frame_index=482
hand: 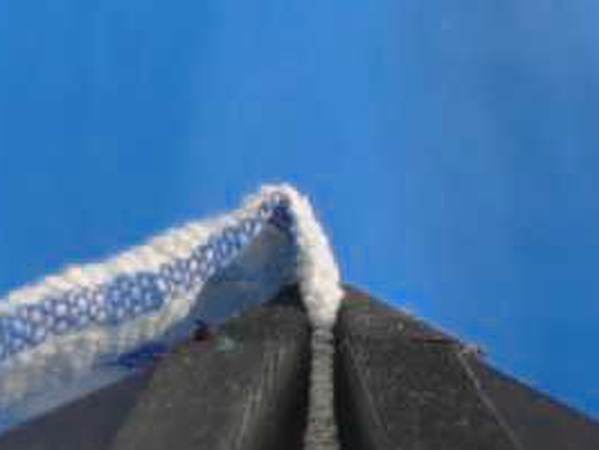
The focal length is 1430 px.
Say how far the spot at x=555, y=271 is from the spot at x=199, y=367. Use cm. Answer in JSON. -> {"answer_cm": 23.3}
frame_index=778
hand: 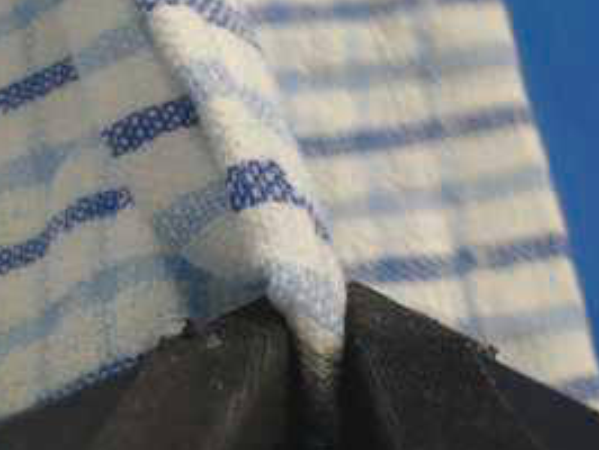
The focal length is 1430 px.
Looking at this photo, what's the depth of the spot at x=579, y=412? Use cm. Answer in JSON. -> {"answer_cm": 11.3}
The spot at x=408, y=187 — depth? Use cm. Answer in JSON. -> {"answer_cm": 24.8}
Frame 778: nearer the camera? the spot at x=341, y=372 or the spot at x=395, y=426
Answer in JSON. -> {"answer": "spot at x=395, y=426"}
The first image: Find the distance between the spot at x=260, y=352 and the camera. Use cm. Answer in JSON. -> {"answer_cm": 13.1}
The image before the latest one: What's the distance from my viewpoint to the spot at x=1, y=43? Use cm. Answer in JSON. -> {"answer_cm": 31.9}
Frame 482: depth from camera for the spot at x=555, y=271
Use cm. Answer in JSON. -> {"answer_cm": 34.6}
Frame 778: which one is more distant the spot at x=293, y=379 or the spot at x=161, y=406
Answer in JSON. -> {"answer": "spot at x=293, y=379"}
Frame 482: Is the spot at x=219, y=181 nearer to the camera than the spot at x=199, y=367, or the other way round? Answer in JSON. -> {"answer": "spot at x=199, y=367"}
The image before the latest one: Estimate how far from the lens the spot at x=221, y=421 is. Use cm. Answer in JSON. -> {"answer_cm": 11.1}
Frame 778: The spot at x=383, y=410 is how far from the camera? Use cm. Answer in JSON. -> {"answer_cm": 11.7}
